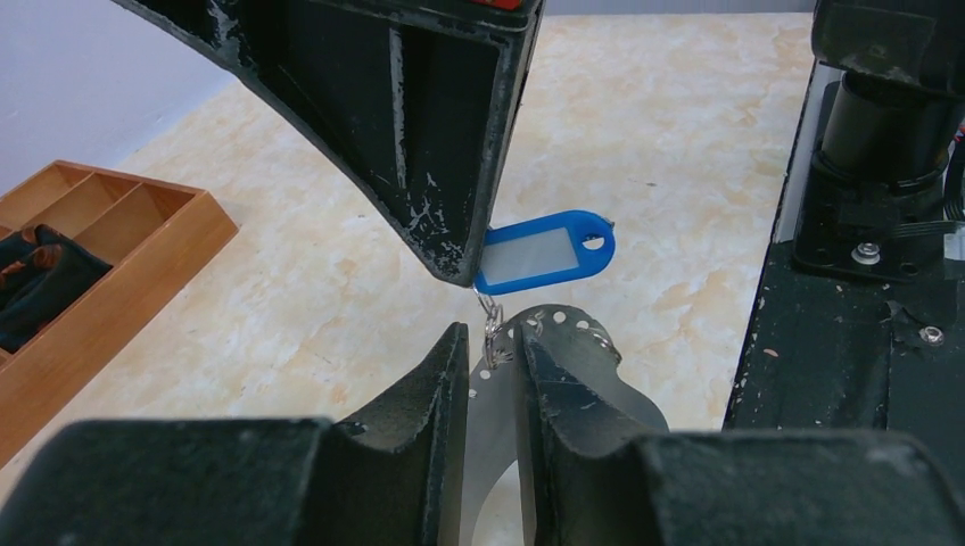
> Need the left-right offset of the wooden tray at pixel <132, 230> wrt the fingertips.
left by 12.7 in
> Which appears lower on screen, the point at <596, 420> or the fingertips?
the point at <596, 420>
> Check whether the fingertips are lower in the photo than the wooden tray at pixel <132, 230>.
yes
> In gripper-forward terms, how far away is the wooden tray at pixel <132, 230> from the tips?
9.1 in
